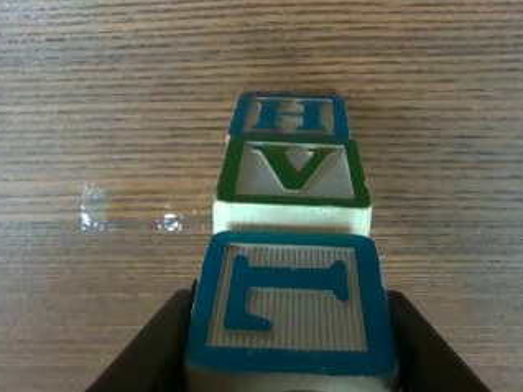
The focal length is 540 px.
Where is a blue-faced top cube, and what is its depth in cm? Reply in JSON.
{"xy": [272, 114], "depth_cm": 13.8}
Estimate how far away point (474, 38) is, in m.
0.148
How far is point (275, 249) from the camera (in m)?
0.091
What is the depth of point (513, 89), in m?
0.154
